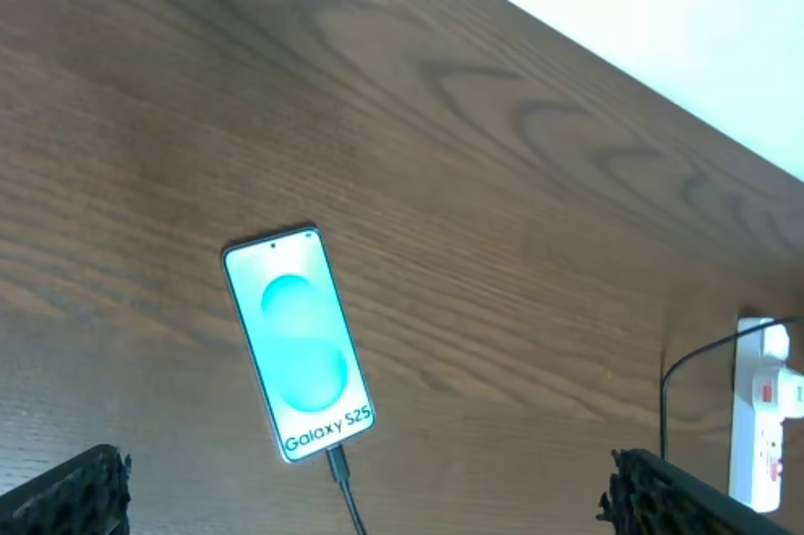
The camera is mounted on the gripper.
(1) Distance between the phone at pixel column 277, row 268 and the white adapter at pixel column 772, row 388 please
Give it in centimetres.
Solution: 52.3 centimetres
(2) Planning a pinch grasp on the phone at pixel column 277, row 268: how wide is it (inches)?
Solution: 2.6 inches
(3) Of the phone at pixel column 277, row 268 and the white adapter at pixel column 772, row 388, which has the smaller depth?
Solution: the phone
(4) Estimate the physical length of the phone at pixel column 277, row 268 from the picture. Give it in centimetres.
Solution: 14.7 centimetres
